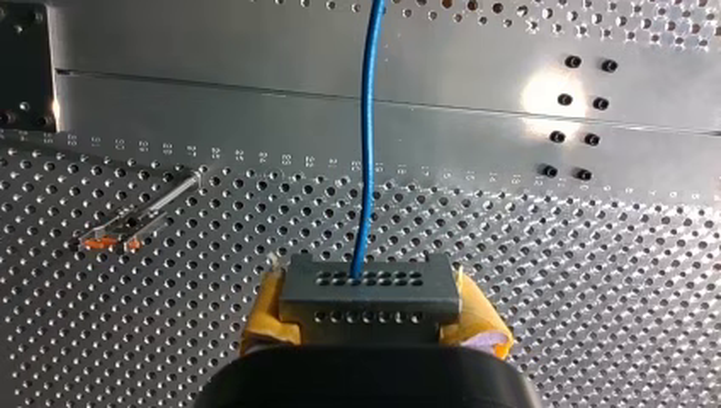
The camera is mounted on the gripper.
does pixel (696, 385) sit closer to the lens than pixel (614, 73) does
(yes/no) no
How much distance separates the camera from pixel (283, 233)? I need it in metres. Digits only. 0.461
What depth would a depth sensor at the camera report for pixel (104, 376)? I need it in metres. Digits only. 0.502
